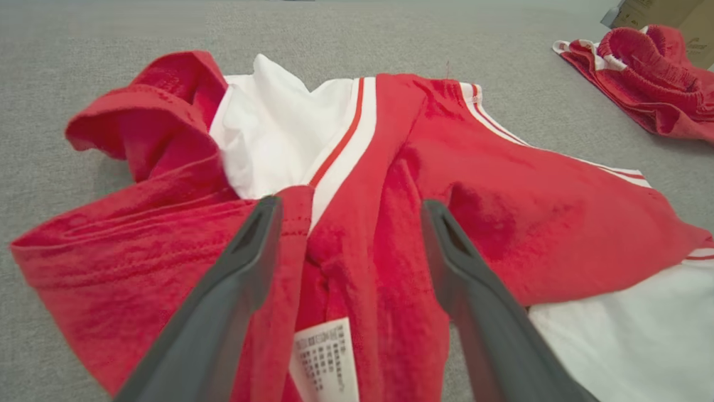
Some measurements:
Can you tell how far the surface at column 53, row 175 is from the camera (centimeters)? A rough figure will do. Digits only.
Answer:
16
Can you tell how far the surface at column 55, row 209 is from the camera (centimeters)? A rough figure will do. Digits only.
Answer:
15
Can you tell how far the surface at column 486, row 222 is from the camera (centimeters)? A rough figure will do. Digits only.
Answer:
18
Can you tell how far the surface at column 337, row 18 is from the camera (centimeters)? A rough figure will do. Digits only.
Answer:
30
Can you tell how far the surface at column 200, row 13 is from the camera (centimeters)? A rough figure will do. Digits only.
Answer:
26
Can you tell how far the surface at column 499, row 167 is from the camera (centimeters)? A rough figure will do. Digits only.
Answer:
20
